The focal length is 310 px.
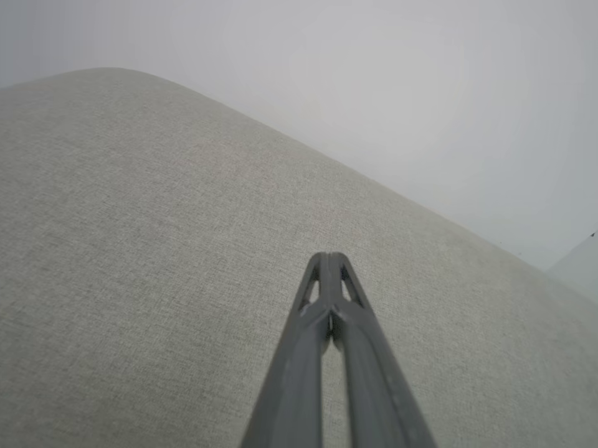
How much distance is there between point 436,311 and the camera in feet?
0.942

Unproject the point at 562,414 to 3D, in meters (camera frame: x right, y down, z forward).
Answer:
(0.242, 0.178, 0.257)

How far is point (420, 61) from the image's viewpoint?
0.535 metres

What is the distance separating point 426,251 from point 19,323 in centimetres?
35.4

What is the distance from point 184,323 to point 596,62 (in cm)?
74.9

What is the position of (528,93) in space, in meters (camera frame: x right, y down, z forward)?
(0.434, -0.249, 0.527)

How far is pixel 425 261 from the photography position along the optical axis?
0.344 metres

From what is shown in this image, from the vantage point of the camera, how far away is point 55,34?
638 millimetres

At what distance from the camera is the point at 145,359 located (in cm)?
17.8

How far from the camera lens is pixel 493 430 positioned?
223 millimetres

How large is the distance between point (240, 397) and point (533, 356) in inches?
11.87

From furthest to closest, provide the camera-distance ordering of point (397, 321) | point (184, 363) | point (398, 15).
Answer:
point (398, 15) → point (397, 321) → point (184, 363)

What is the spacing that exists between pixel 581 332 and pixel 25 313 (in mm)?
579

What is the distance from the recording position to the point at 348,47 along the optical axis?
547 mm

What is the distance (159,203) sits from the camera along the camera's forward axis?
0.852ft

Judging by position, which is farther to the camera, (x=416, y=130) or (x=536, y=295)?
(x=416, y=130)

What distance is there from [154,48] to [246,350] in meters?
0.648

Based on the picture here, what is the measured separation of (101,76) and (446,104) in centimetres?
56.8

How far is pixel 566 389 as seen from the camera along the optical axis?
28.3 cm

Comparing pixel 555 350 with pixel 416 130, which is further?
pixel 416 130

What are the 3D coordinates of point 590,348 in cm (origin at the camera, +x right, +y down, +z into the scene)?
(38.2, 16.6, 36.2)

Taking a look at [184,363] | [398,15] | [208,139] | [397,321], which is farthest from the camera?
[398,15]

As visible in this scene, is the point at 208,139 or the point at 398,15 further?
the point at 398,15
